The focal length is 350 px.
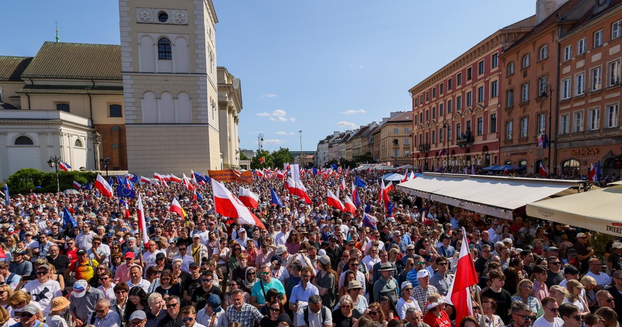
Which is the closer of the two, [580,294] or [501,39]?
[580,294]

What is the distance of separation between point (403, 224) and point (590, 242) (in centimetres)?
501

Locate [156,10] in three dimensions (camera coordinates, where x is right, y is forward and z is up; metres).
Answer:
(-16.04, 37.53, 15.90)

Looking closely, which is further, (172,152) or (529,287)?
(172,152)

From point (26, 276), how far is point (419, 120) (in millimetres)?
56227

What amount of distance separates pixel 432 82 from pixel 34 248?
5236 centimetres

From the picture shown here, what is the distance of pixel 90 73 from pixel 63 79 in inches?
138

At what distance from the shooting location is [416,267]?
609 cm

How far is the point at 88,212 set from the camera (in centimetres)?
1593

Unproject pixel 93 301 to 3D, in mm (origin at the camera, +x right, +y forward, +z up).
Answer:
(-3197, 5308, -2037)

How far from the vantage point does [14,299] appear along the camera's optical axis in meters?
4.75

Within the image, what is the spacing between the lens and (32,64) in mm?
54709

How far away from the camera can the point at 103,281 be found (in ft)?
18.6

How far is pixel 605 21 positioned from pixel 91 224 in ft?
109

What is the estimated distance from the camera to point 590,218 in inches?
261

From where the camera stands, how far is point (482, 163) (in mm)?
39108

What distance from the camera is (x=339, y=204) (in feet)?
43.2

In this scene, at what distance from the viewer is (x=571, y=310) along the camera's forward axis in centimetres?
363

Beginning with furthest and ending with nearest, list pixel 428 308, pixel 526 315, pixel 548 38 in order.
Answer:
pixel 548 38, pixel 428 308, pixel 526 315

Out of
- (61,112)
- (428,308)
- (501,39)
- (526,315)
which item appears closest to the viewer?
(526,315)

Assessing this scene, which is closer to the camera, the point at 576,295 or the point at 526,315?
the point at 526,315

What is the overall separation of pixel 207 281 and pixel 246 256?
1549mm

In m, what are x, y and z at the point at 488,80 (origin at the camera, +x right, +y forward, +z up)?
(19.77, 38.07, 9.25)
